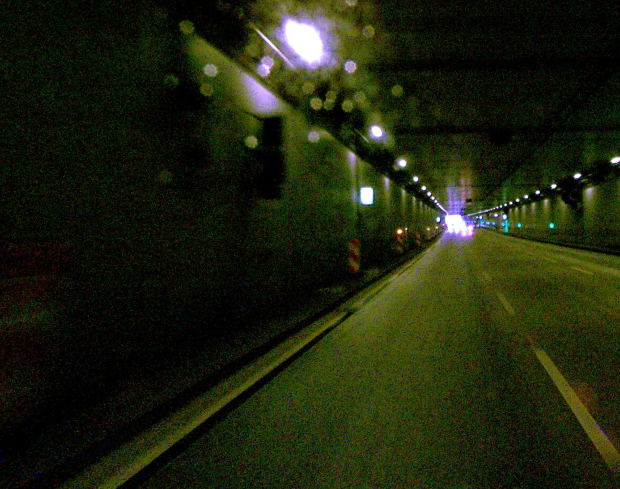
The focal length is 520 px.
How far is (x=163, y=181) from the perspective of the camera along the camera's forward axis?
683 centimetres

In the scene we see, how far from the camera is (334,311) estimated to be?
10.8 m

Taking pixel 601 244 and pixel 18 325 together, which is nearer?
pixel 18 325

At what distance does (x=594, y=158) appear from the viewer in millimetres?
24524

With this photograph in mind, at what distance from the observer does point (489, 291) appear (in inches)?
483

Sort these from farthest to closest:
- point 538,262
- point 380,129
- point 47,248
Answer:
point 538,262 > point 380,129 > point 47,248

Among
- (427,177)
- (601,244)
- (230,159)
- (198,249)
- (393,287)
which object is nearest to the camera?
(198,249)

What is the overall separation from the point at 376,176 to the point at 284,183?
1180 centimetres

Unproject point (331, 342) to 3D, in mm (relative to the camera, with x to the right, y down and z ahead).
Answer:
(355, 1507, 8182)

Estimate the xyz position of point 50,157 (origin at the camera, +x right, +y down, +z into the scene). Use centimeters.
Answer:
(-214, -76, 522)

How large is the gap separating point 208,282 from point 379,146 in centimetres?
1482

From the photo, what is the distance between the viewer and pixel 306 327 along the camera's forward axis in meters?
9.05

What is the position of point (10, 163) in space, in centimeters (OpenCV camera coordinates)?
(-226, -64, 486)

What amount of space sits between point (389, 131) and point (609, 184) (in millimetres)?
17249

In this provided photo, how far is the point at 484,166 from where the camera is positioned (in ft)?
92.8

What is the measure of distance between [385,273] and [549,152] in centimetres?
1099

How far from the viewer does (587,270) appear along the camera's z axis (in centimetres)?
1544

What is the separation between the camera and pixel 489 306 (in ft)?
32.9

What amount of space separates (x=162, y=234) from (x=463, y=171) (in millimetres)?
27199

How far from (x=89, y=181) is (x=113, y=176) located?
0.37m

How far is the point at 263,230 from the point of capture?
32.5 ft

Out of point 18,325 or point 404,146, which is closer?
point 18,325

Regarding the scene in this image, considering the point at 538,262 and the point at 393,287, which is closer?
the point at 393,287
